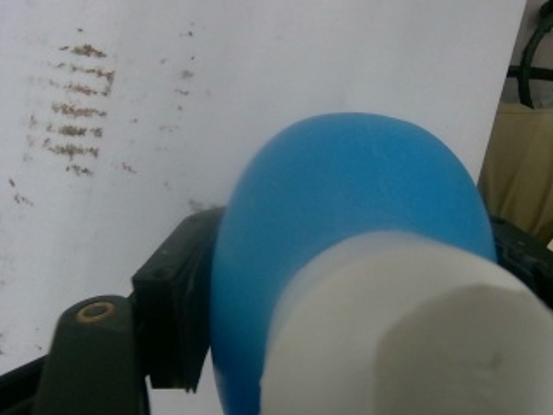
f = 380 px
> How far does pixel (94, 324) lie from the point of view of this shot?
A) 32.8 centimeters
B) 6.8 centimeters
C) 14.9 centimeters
B
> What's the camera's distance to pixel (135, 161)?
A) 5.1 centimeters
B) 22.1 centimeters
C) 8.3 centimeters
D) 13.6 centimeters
B
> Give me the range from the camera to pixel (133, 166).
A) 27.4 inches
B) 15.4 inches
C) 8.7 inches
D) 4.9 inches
C
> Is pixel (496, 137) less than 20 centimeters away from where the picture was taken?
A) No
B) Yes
A
